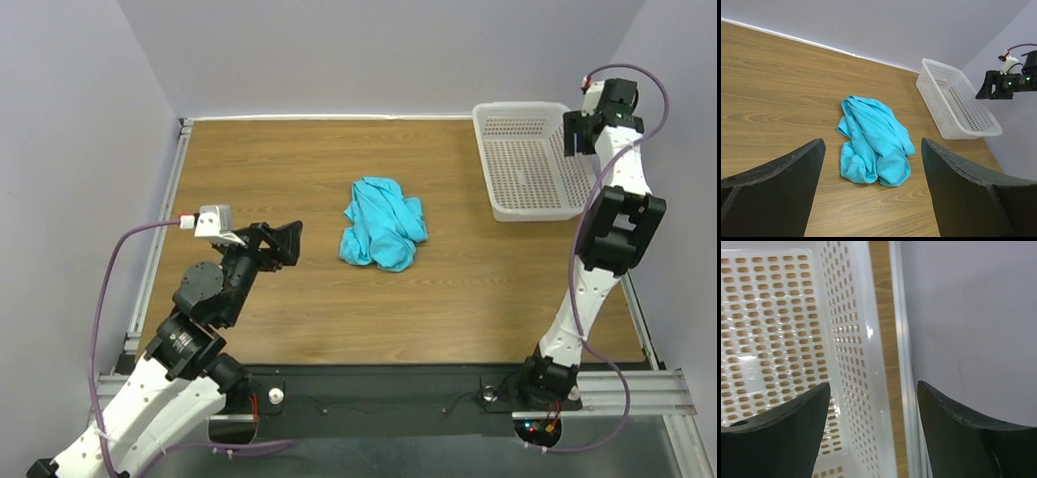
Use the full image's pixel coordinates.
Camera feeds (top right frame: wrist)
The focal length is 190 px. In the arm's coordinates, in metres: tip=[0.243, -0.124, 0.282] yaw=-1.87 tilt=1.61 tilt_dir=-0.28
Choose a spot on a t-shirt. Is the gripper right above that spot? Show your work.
T-shirt: pixel (869, 128)
Where the gripper would land: (803, 224)
Gap right in the image ~ 0.090 m
Gap up in the image ~ 0.207 m
Image right, in the arm's axes = (cos(yaw), sin(yaw)) = (cos(-1.87), sin(-1.87)) = (-0.295, -0.956)
Image up, in the arm's axes = (-sin(yaw), cos(yaw)) = (0.956, -0.295)
Move = gap right * image right + gap up * image up = 0.090 * (-0.295, -0.956) + 0.207 * (0.956, -0.295) = (0.171, -0.147) m
Goal = tip + move = (0.243, -0.124) + (0.171, -0.147) = (0.414, -0.271) m
Length of the move = sqrt(0.171**2 + (-0.147)**2) = 0.225 m
Lined up (within 0.02 m)? 0.225 >= 0.02, so no
